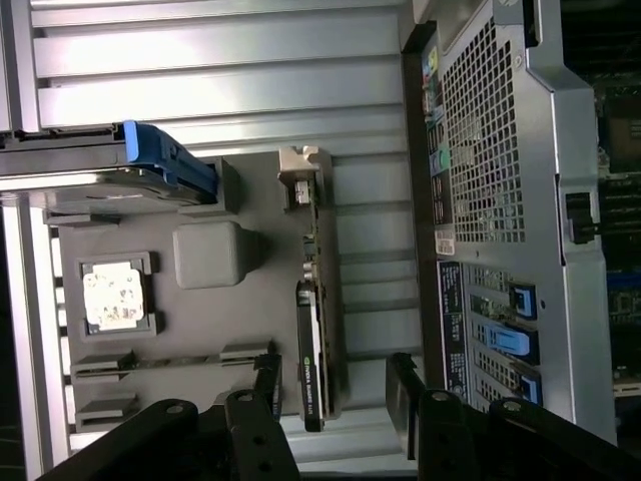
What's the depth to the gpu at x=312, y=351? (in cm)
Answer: 23.9 cm, roughly.
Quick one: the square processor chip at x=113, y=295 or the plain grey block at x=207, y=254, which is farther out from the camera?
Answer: I'd go with the square processor chip.
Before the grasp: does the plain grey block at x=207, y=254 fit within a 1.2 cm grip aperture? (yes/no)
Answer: No.
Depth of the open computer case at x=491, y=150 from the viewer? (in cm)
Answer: Looks like 20.5 cm.
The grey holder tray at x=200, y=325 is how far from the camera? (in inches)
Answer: Close to 12.4 in.
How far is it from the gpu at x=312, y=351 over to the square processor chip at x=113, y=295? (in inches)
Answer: About 6.4 in.
